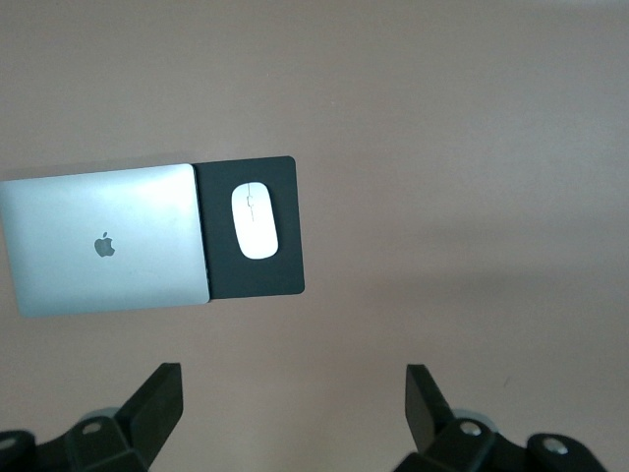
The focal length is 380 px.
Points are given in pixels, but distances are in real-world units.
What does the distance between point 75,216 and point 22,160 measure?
0.119m

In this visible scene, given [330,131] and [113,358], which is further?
[113,358]

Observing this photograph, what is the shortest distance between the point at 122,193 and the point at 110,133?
0.302 feet

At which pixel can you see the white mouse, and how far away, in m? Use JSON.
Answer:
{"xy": [256, 219], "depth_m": 0.560}

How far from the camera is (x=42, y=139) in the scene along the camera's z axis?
568 mm

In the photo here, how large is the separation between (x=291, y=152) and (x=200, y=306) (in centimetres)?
27.4

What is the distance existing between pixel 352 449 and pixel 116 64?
696mm

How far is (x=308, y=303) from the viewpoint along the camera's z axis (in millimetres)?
588

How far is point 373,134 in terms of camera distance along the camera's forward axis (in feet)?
1.829

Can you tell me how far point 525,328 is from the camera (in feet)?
1.923

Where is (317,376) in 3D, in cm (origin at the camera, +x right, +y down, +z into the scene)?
(0.1, 21.5, 60.1)

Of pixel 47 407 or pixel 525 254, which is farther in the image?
pixel 47 407

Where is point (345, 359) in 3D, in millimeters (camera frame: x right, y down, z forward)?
(44, 187, 597)

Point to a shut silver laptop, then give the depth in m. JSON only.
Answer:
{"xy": [103, 240], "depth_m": 0.572}

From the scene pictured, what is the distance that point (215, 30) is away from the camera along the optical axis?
1.787ft

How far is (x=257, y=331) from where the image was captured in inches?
23.43

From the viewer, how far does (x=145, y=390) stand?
12.6 centimetres

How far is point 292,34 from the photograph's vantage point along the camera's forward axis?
543 mm
